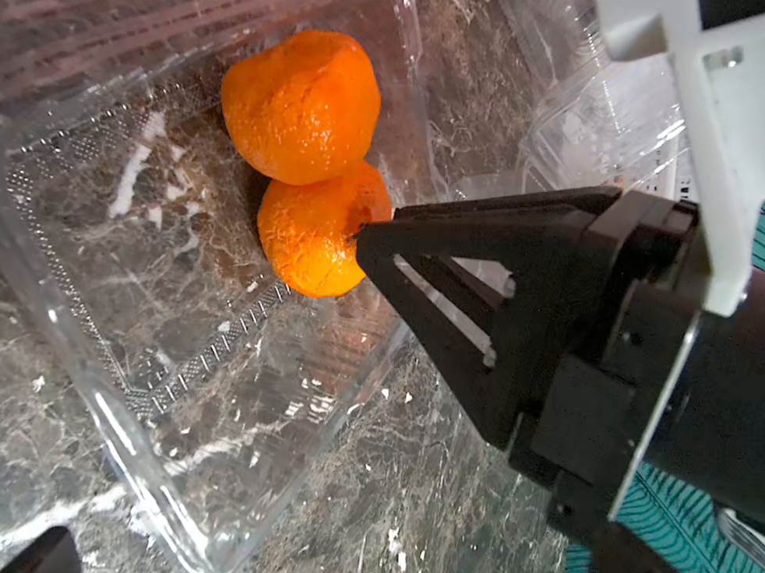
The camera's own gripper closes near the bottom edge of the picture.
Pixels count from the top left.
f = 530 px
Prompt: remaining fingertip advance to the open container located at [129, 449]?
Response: 7.2 cm.

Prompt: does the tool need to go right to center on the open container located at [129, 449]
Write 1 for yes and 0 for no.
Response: 0

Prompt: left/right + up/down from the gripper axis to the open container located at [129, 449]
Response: Left by 7.0 cm / down by 5.1 cm.

